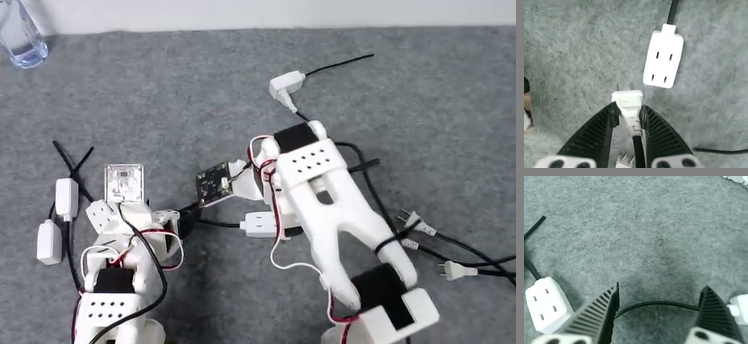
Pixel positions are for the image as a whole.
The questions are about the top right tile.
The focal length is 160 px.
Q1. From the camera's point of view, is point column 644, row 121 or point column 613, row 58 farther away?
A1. point column 613, row 58

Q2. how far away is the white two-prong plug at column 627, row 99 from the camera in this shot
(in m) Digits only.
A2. 0.127

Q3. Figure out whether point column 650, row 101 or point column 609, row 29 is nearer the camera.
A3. point column 609, row 29

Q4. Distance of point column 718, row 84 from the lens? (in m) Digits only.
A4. 0.169

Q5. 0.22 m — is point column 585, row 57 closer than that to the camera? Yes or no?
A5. yes

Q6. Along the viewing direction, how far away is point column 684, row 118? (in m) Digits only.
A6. 0.194

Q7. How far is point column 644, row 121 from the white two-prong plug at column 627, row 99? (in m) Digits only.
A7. 0.024

